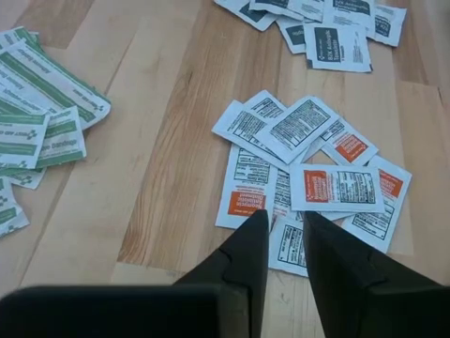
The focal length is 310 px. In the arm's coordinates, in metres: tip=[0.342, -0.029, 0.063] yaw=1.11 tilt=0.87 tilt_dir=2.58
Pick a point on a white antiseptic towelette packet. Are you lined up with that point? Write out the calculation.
White antiseptic towelette packet: at (20, 67)
Going straight down, the gripper lands at: (257, 264)
Gap right in the image ≈ -0.166 m
Gap up in the image ≈ 0.124 m
Image right, in the arm's axes = (cos(yaw), sin(yaw)) = (cos(1.11), sin(1.11)) = (0.445, 0.896)
Image up, in the arm's axes = (-sin(yaw), cos(yaw)) = (-0.896, 0.445)
Move = gap right · image right + gap up · image up = -0.166 · (0.445, 0.896) + 0.124 · (-0.896, 0.445) = (-0.185, -0.094) m
Target = tip + move = (0.342, -0.029) + (-0.185, -0.094) = (0.157, -0.123) m
Length of the move = √((-0.185)² + (-0.094)²) = 0.208 m
Lined up (within 0.02 m)? 0.208 ≥ 0.02, so no
